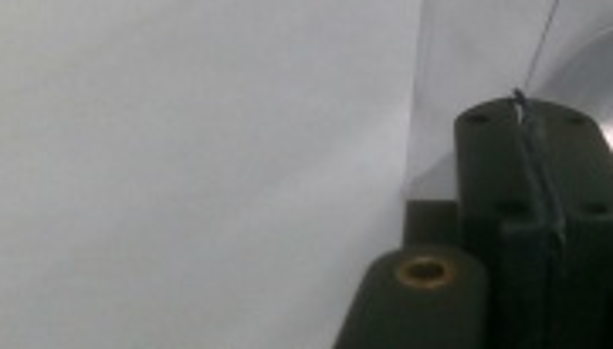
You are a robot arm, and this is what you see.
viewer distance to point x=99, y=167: 7.2 inches.
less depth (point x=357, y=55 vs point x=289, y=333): Point x=289, y=333.
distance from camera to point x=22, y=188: 7.1 inches.
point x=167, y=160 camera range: 7.2 inches.
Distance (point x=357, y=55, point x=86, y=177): 2.8 inches.
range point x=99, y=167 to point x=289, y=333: 2.3 inches.
